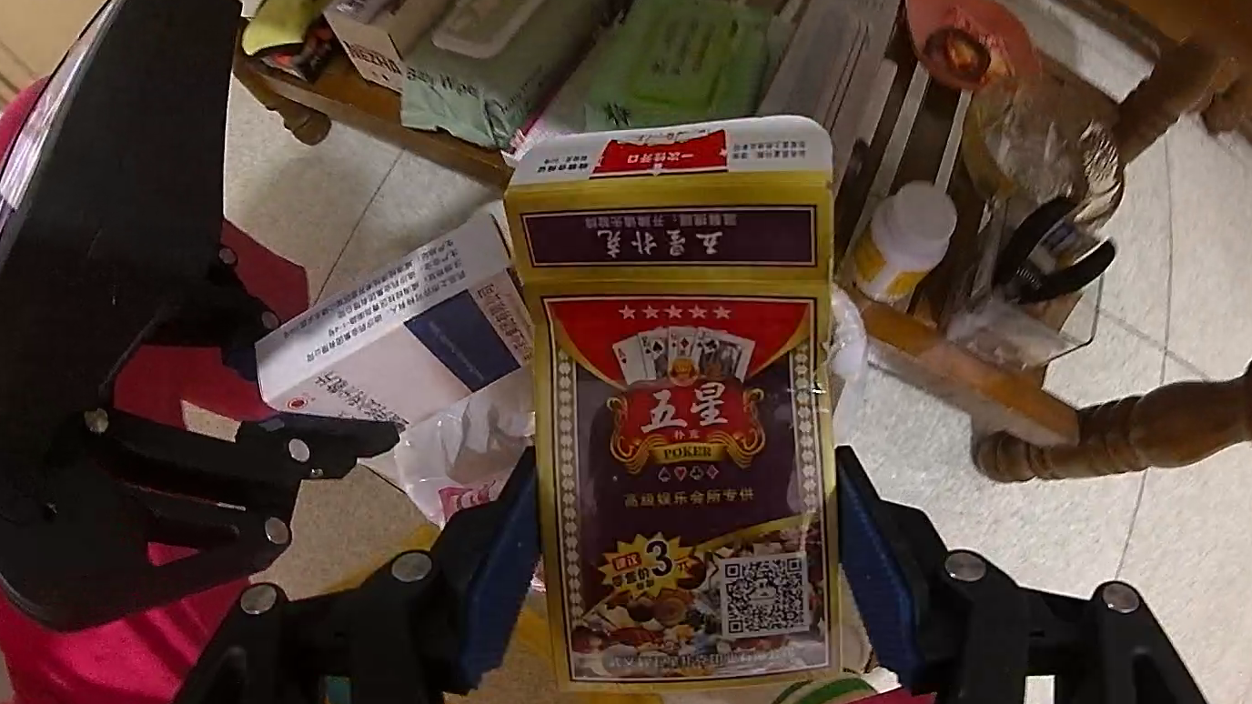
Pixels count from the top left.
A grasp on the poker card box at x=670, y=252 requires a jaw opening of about 5.7 centimeters.
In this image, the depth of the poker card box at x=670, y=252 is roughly 9.6 centimeters.
